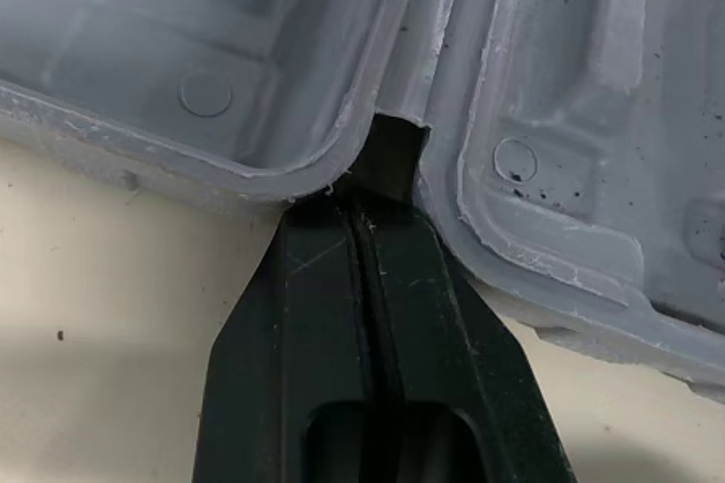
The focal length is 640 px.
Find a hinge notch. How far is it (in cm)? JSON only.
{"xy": [398, 138], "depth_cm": 8.6}
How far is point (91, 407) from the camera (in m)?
0.087
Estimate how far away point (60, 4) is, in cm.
9.9
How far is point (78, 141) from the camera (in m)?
0.077
